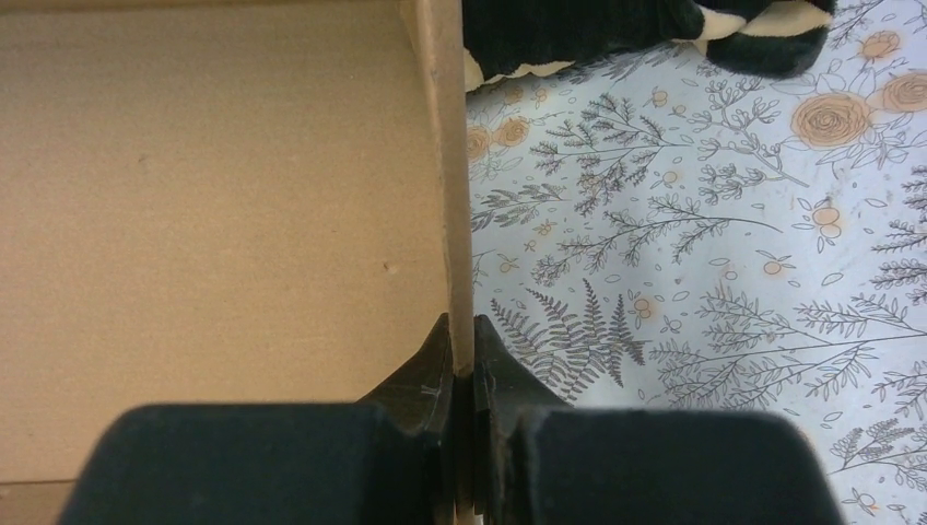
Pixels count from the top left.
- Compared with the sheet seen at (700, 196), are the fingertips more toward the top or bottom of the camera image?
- The fingertips are nearer the bottom of the camera image than the sheet seen at (700, 196).
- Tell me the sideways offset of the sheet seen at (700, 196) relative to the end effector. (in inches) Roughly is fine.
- About 6 in to the right.
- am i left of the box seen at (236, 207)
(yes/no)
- no
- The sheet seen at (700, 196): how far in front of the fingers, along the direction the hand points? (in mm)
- About 158 mm along the axis.
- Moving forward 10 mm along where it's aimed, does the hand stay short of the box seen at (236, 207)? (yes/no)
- yes
